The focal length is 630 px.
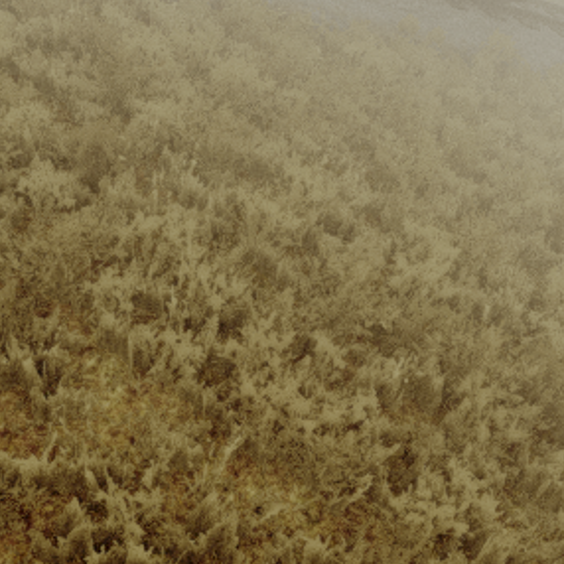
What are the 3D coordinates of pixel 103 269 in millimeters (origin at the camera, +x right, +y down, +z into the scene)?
(-1285, -107, 4654)

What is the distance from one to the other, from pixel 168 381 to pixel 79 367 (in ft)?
1.95

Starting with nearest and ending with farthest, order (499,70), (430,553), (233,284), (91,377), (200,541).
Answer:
(200,541) < (430,553) < (91,377) < (233,284) < (499,70)

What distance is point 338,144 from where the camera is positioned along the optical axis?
24.8 ft

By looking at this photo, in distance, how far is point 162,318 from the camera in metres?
4.39

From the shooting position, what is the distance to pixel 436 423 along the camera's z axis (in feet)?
16.0

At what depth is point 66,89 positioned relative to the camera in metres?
6.65

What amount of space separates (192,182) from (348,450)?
10.1 ft

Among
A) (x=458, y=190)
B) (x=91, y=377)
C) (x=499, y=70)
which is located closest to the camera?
(x=91, y=377)

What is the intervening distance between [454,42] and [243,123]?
698cm

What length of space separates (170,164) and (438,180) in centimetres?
310

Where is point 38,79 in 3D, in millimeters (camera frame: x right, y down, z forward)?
(-2518, -2123, 6602)

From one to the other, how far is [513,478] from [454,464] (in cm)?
77

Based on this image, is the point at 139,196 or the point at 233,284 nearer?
the point at 233,284

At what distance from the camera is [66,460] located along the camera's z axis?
352cm

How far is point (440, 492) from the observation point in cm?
407

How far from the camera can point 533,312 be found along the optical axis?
5575mm

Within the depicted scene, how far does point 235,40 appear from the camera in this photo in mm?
8834

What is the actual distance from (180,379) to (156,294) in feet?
2.61

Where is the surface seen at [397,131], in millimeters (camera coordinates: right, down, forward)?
(1562, -2038, 8296)

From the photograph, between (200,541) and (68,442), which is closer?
(200,541)

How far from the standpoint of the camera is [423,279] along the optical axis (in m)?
5.32

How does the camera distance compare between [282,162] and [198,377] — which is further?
[282,162]
